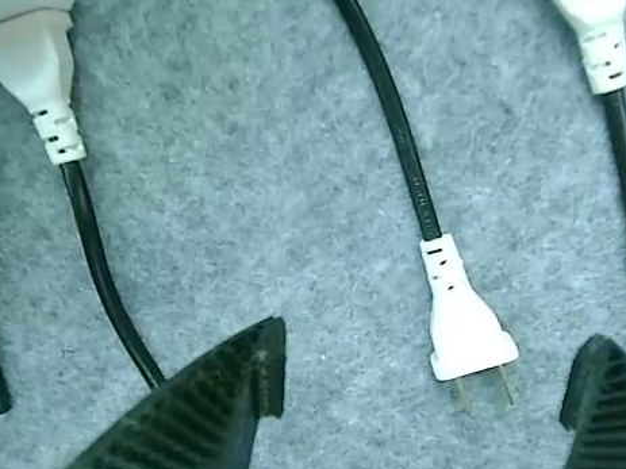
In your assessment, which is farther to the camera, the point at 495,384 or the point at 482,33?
the point at 495,384

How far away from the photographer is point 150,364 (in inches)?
7.65

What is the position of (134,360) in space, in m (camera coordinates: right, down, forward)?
(-0.056, 0.039, 0.193)

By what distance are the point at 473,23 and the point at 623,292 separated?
0.289ft

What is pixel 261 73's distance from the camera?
17.3 centimetres

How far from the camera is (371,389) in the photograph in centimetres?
19.1

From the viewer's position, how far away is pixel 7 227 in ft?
0.63

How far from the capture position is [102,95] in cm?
18.0

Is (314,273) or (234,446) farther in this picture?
(314,273)

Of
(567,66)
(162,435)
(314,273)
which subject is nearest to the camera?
(162,435)

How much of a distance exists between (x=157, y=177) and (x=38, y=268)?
0.162ft

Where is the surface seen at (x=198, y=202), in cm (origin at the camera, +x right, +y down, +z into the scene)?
(-3.4, -1.0, 18.3)

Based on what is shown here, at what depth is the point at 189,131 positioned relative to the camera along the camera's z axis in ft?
0.59

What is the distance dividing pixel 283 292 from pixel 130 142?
6.4cm

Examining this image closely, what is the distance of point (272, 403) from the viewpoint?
4.60 inches

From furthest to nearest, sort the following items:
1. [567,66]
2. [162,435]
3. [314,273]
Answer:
[314,273]
[567,66]
[162,435]

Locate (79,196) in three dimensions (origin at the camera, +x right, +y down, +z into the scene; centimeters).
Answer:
(-6.7, -1.1, 17.7)

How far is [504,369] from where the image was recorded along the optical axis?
185mm

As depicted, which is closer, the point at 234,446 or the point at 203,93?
the point at 234,446

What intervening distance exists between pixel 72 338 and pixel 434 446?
12.1cm

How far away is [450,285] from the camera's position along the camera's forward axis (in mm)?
172

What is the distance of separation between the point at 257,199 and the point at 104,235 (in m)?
0.05

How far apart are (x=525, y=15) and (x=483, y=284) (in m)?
0.08
